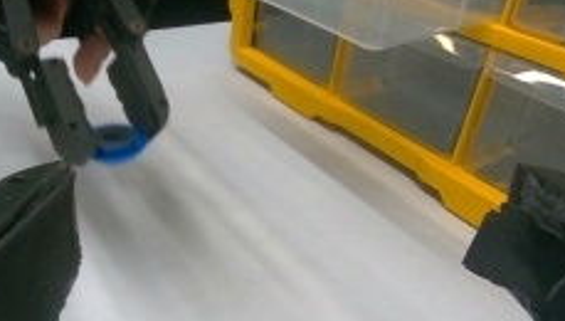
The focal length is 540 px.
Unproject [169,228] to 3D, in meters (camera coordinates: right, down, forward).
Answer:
(-0.067, 0.040, 0.310)

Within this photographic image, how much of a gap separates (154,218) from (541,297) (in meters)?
0.253

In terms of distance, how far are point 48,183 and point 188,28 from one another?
1.861 feet

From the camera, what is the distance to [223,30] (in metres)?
0.632

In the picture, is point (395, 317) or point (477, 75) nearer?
point (395, 317)

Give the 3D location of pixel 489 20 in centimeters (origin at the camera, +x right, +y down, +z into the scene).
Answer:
(11.9, -8.1, 32.1)

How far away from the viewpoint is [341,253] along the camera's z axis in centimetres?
31.4

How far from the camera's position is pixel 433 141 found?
38.0cm

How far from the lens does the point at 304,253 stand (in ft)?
1.013

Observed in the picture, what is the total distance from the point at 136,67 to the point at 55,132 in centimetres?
4.4

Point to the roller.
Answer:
(119, 139)

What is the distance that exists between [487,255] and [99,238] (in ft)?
0.768

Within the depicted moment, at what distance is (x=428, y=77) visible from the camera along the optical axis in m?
0.370

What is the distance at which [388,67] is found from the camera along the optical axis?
39.5 cm

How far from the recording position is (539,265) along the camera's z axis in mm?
94

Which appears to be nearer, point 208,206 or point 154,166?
point 208,206

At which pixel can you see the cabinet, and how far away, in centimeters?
(400, 146), 39.1 centimeters

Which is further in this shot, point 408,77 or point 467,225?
point 408,77

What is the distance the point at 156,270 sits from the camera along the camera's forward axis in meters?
0.279
